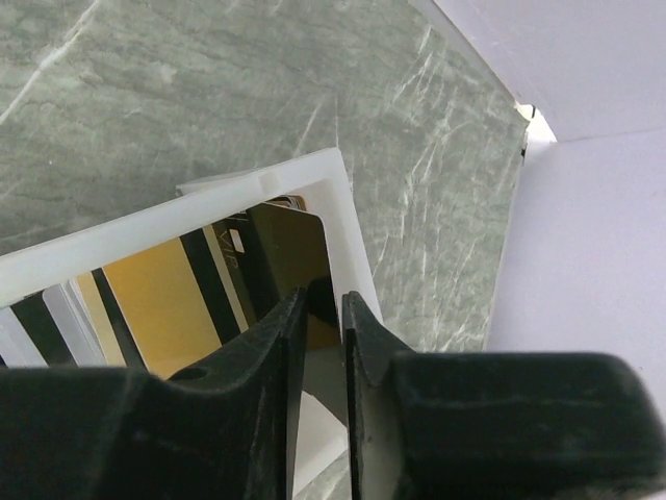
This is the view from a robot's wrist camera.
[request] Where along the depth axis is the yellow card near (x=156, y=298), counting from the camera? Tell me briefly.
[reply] The yellow card near (x=156, y=298) sits about 176 mm away.
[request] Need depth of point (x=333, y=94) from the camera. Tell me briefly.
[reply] The camera is 254 mm from point (x=333, y=94).
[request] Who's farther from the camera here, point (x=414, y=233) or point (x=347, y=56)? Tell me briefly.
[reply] Point (x=414, y=233) is deeper.
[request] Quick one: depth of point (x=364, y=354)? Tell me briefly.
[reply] About 84 mm.
